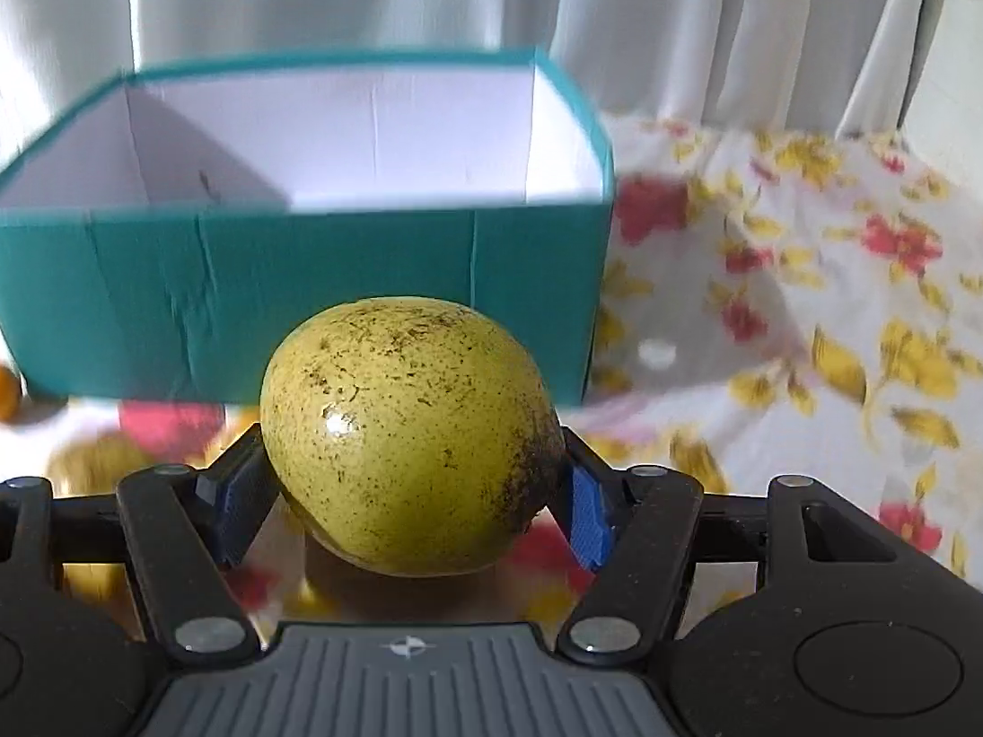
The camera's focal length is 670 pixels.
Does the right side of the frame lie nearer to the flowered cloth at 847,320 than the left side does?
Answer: Yes.
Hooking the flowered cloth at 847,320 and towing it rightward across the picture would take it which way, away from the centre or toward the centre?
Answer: Away from the centre.
